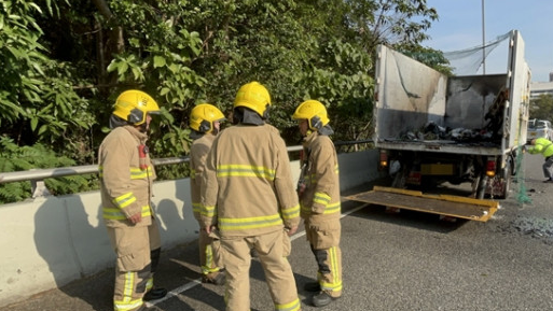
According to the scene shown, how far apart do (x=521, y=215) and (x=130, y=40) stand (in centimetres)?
632

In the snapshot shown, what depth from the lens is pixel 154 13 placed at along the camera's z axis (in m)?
5.44

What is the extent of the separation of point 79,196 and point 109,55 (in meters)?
3.79

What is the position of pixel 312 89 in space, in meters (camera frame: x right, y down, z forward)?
(0.77, -1.39, 8.07)

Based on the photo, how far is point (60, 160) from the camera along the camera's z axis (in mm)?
4995

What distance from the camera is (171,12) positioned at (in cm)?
542

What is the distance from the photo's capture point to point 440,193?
7464 mm

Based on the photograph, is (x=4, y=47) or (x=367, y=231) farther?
(x=367, y=231)

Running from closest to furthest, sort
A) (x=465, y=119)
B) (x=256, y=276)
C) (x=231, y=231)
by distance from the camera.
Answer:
1. (x=231, y=231)
2. (x=256, y=276)
3. (x=465, y=119)

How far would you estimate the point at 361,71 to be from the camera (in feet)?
30.4

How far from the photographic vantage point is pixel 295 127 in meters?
9.08

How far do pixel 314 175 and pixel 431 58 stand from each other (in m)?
6.79

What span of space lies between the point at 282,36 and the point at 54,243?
5015 mm

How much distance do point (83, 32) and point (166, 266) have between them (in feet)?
14.9

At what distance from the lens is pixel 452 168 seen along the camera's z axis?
6287mm

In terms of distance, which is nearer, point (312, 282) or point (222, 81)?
point (312, 282)

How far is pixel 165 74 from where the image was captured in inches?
211

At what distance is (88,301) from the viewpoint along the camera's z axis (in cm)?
333

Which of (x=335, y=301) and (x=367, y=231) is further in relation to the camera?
(x=367, y=231)

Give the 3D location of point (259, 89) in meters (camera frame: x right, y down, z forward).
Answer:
(-0.12, -0.47, 2.76)

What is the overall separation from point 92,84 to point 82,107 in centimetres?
93

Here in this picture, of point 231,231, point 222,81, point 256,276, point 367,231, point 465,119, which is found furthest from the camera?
point 465,119

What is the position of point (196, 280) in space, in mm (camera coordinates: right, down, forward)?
(-757, 1203, 3744)
